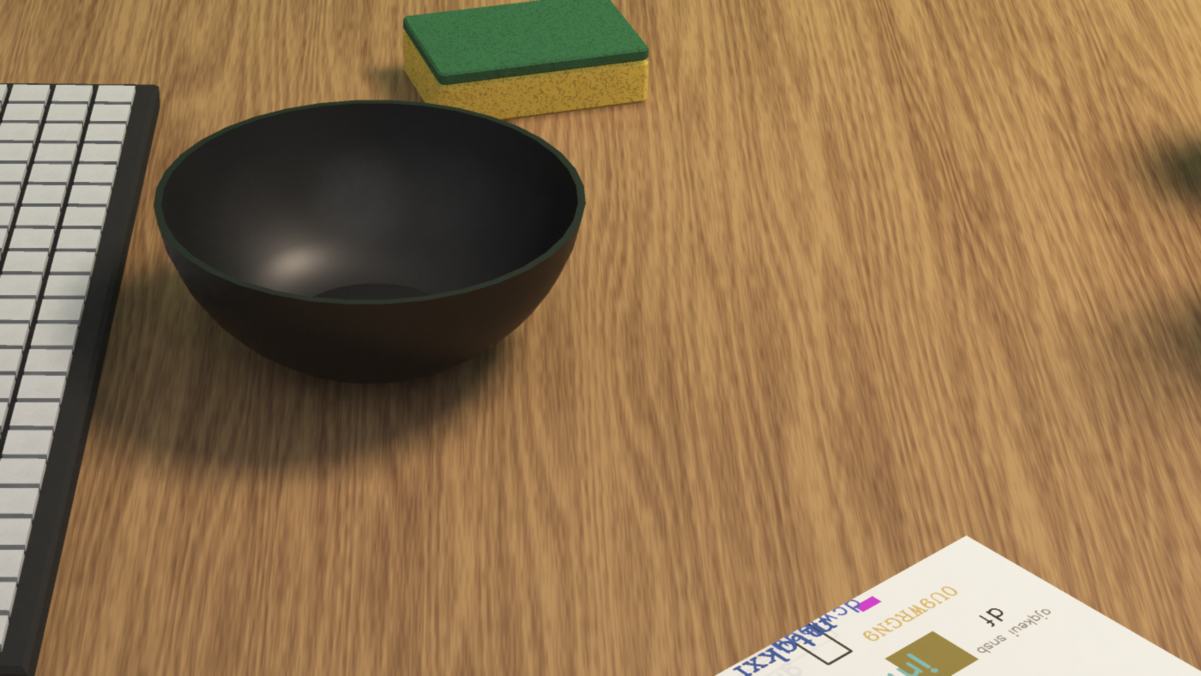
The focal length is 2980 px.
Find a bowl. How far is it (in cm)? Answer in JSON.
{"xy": [370, 234], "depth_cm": 122.7}
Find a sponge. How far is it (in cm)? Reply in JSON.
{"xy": [527, 57], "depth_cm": 134.4}
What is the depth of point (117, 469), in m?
1.100
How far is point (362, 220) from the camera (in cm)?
122.8
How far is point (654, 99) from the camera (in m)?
1.374
